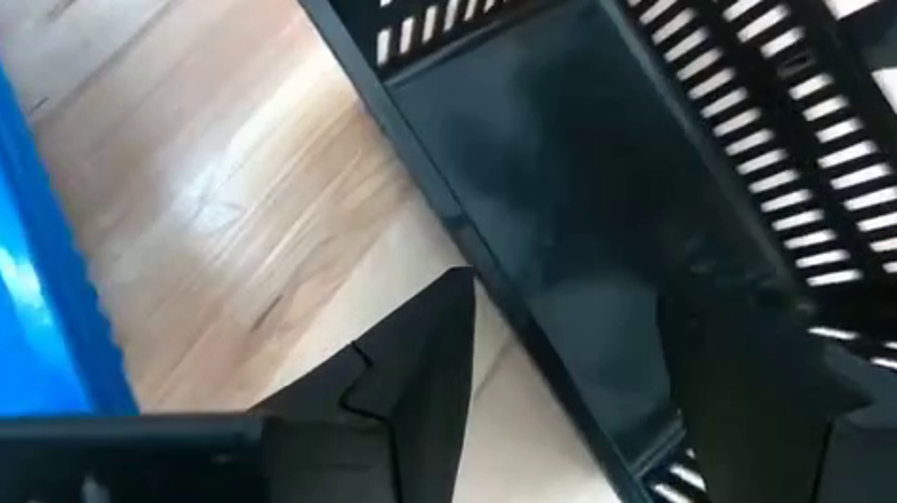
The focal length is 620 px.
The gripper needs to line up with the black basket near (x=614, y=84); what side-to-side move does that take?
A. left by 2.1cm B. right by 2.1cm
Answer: B
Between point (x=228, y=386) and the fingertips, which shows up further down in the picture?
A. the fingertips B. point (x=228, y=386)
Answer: B
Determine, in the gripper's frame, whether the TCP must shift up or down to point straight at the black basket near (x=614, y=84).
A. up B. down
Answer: A
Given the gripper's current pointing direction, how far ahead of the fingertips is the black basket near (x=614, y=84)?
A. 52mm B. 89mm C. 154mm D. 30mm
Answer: B
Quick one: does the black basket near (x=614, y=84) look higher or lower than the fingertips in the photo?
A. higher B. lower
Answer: A
